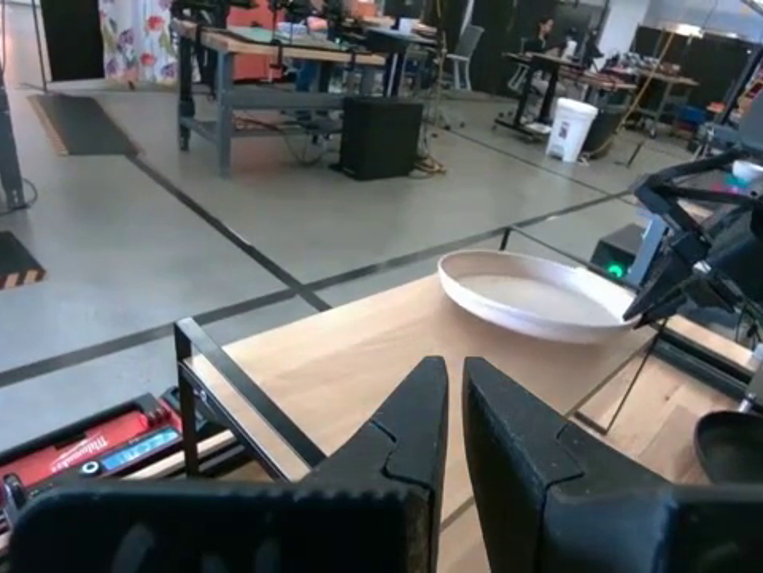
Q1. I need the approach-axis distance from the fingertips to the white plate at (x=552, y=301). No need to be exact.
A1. 40 cm.

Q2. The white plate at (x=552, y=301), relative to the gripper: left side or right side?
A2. Right.

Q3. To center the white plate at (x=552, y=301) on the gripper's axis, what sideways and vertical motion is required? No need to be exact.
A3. Right 13 cm, down 14 cm.

